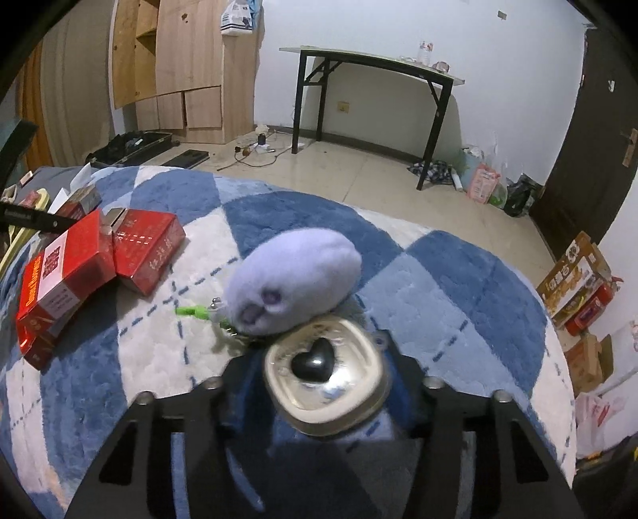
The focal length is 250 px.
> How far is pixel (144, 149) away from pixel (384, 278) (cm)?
About 202.1 centimetres
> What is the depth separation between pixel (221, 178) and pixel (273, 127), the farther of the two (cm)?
About 162.5 centimetres
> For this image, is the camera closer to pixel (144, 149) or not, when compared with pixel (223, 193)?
No
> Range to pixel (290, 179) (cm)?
About 132.8 centimetres
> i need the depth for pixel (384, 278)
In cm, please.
About 14.3 centimetres
